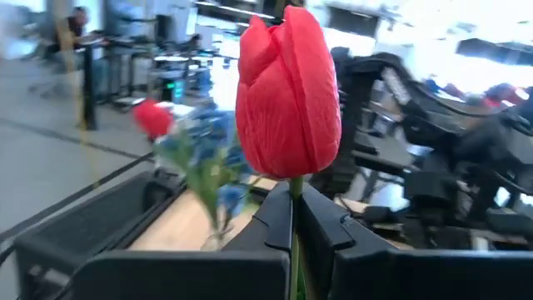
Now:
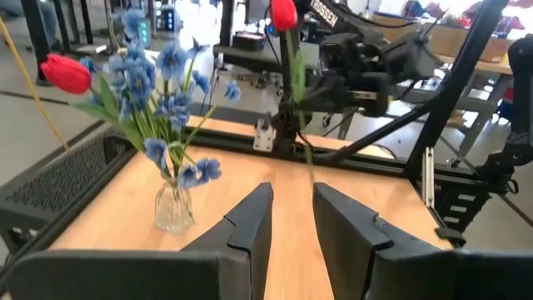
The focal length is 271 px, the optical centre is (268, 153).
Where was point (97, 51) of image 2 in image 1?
[134, 102]
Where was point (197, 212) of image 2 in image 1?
hidden
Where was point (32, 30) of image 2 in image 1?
[88, 82]
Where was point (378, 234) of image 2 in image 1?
on the gripper
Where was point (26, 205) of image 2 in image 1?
[51, 242]
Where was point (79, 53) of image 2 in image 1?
[117, 103]
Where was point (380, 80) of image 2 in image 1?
moved
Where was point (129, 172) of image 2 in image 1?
[166, 219]
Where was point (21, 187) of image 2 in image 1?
[49, 225]
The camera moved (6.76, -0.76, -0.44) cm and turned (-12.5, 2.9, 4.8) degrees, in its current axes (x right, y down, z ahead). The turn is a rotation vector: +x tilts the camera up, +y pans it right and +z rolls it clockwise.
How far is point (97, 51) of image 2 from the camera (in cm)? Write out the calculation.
In image 1: (134, 102)
Lens distortion: small
With the camera's turn undone = (134, 102) rotated by (12.5, -2.9, -4.8) degrees = (100, 48)
Parallax in x = 100 - 97 = 3 px, too small to triangulate
Estimated depth ≈ 428.9 cm
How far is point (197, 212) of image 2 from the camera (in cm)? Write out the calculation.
In image 1: hidden, so can't triangulate
Estimated depth ≈ 54.2 cm
